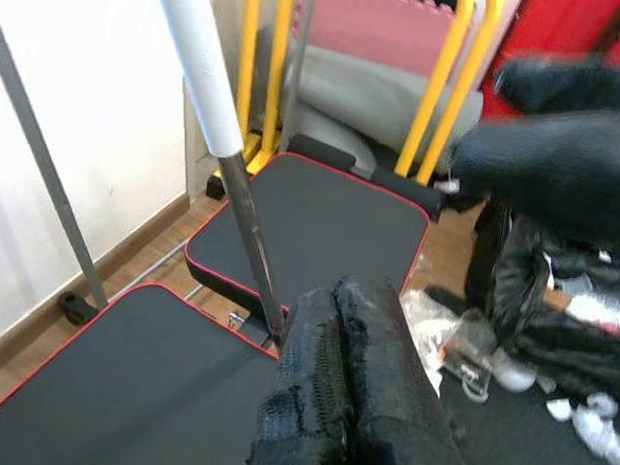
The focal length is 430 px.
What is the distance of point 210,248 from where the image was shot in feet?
1.852

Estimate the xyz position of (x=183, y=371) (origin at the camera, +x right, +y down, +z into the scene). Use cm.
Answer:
(-12.9, 14.1, 44.0)

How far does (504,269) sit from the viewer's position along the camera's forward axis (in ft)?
3.162

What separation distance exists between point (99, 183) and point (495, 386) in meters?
0.994

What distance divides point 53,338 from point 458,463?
1.031 metres

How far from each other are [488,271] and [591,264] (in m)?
0.271

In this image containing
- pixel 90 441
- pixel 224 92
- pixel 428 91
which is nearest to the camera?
pixel 224 92

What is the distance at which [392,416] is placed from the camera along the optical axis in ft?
0.202

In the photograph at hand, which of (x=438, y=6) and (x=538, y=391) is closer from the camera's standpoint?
(x=538, y=391)

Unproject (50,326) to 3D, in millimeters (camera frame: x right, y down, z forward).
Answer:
(-552, 200, 919)

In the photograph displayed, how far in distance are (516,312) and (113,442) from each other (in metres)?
0.829

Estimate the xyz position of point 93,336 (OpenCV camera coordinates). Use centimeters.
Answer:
(-22.3, 10.7, 44.7)

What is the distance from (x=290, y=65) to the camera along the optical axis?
1170 mm

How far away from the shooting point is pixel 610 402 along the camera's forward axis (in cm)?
92.7

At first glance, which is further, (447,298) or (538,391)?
(447,298)

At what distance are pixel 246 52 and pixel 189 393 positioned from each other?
960 mm

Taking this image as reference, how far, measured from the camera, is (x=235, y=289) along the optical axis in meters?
0.539

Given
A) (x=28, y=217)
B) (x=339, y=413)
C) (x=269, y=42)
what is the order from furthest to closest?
(x=269, y=42)
(x=28, y=217)
(x=339, y=413)

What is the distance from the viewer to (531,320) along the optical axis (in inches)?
37.42

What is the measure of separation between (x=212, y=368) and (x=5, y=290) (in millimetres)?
580

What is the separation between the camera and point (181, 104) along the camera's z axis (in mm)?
1021

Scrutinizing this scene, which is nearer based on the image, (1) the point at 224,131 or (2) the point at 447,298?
(1) the point at 224,131

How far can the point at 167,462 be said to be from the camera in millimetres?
379
